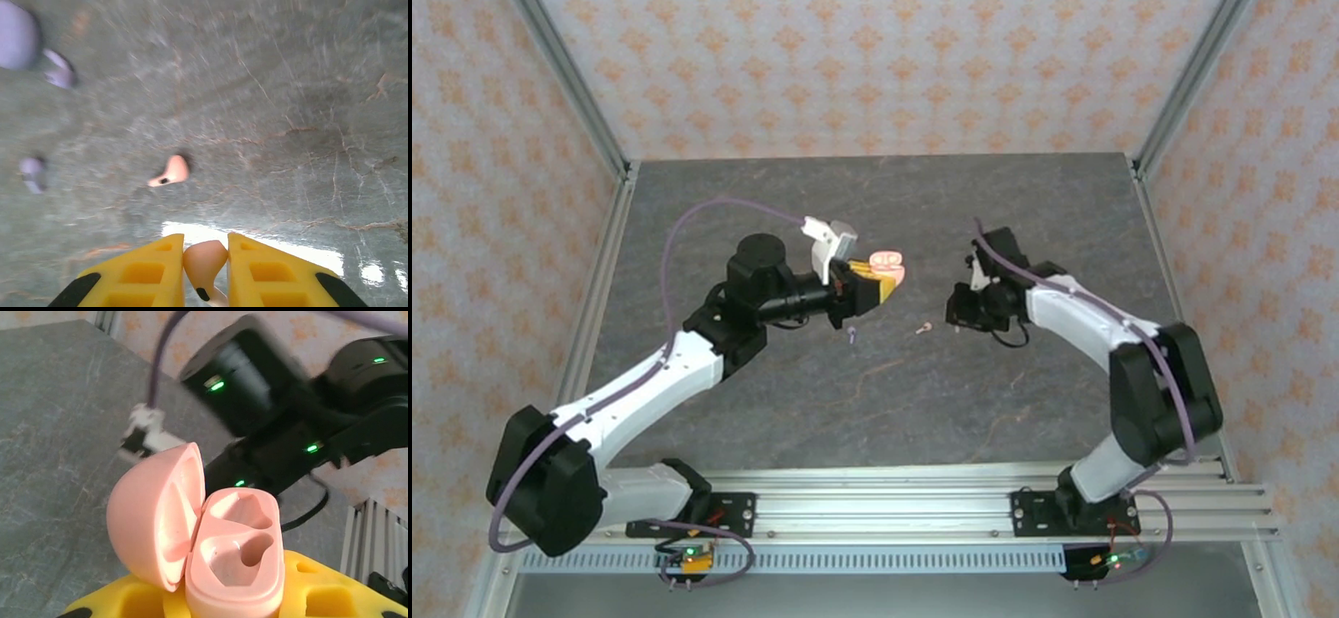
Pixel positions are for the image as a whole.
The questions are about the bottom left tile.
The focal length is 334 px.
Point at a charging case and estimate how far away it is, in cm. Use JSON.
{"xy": [235, 562], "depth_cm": 7.8}
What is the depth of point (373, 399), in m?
0.21
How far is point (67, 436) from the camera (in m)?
0.47
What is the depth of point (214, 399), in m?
0.22
